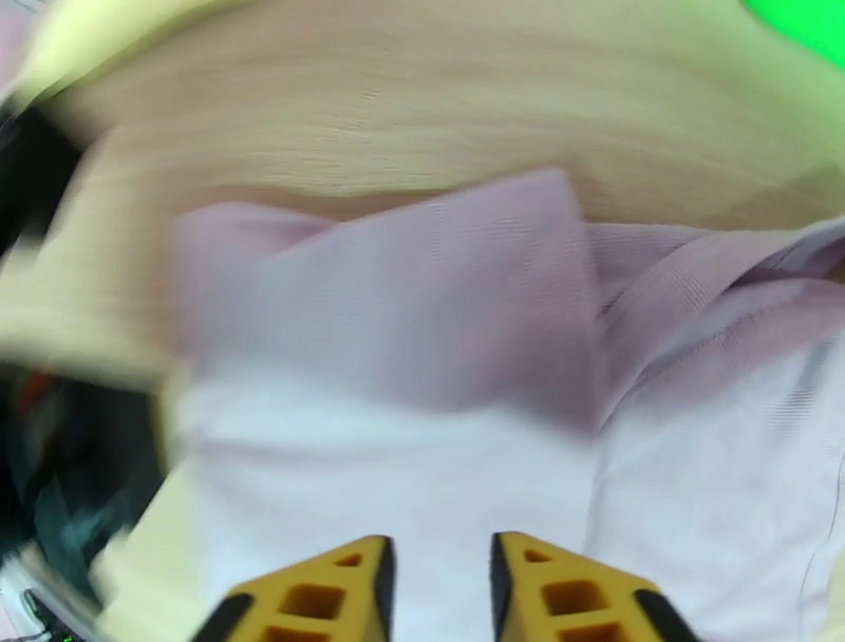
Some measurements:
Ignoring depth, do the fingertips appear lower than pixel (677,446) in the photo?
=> Yes
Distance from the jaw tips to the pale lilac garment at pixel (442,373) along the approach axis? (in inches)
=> 3.5 inches
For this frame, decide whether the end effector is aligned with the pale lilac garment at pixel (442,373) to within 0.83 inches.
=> Yes
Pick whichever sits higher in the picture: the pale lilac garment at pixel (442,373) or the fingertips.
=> The pale lilac garment at pixel (442,373)
